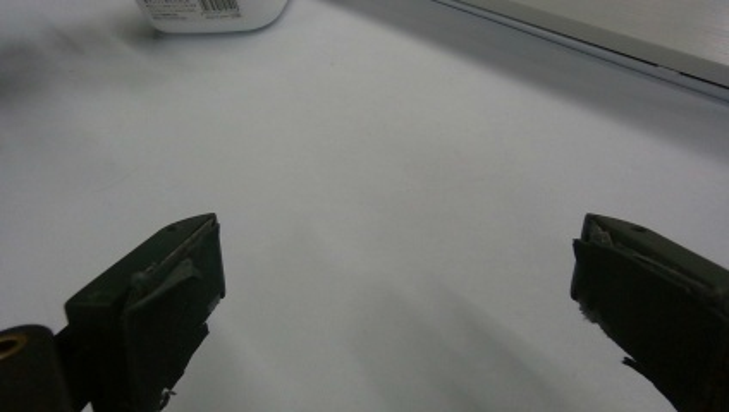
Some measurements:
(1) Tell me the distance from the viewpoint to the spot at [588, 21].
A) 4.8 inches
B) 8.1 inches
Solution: B)
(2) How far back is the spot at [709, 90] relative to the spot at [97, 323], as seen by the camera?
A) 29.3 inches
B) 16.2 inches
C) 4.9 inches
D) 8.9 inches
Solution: C)
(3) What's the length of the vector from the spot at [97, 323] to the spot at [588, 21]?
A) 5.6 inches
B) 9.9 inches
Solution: B)
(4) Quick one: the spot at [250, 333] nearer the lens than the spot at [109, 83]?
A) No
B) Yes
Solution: B)
